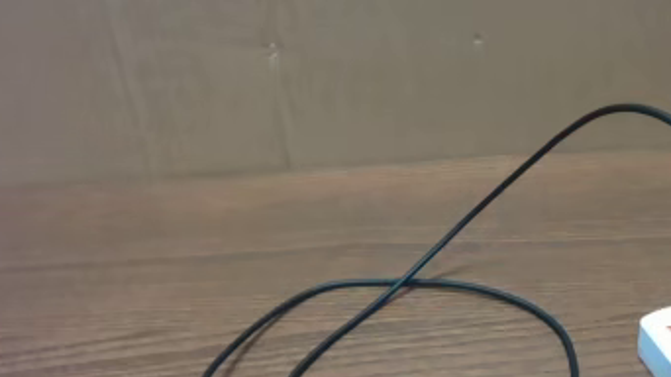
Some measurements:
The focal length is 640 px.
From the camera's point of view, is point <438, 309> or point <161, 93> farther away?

Point <161, 93> is farther.

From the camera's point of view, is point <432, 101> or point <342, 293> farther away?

Point <432, 101> is farther.

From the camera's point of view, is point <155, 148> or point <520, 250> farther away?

Point <155, 148> is farther.

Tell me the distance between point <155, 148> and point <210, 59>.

My estimate is 115 mm.

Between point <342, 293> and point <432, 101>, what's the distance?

That's roughly 242 mm.

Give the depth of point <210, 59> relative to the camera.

Maybe 637 mm.

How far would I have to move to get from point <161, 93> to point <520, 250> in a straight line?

About 389 mm.

